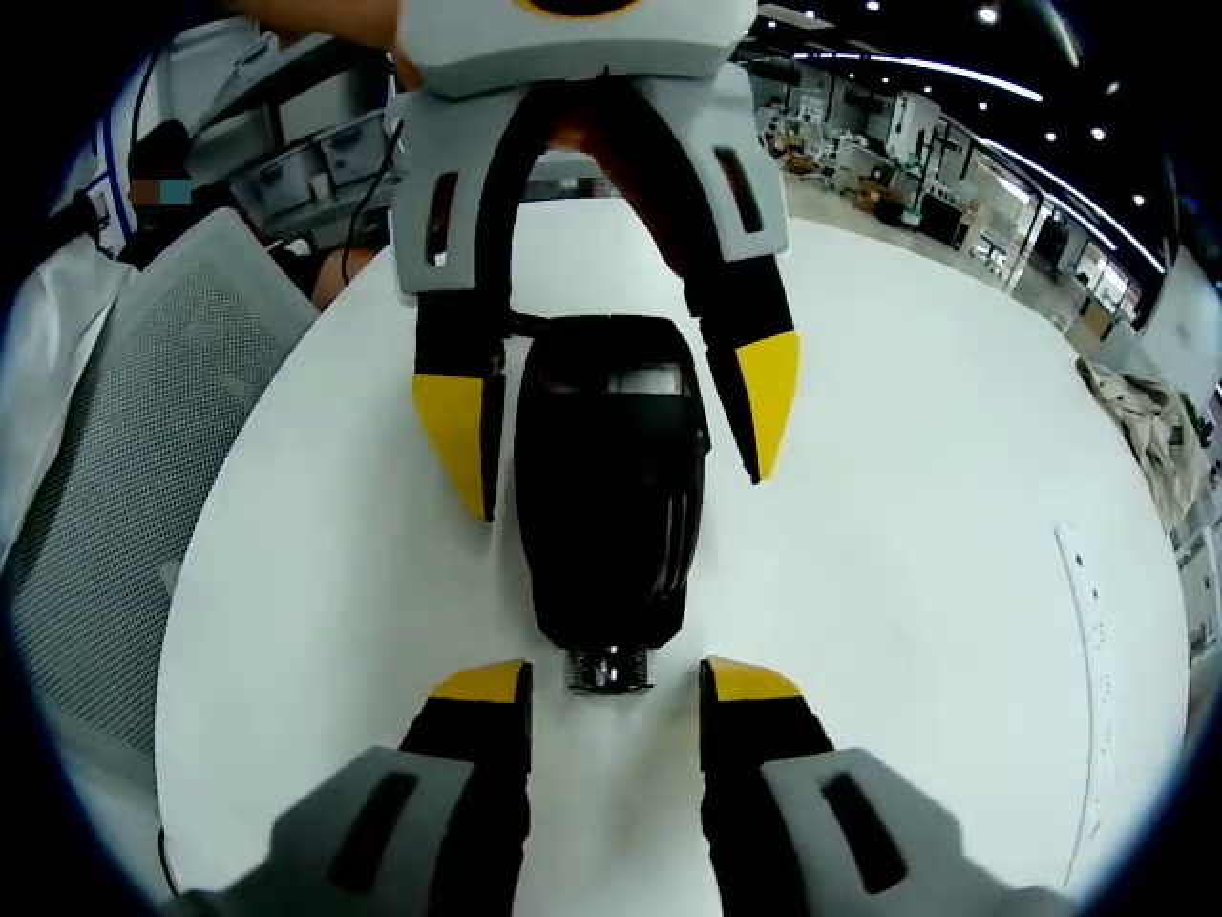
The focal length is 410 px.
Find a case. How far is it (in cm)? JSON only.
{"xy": [611, 480], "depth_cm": 8.4}
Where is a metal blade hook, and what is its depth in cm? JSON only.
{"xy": [611, 669], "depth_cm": 11.0}
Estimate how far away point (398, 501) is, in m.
0.164
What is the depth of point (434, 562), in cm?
14.9
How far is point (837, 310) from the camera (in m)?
0.270
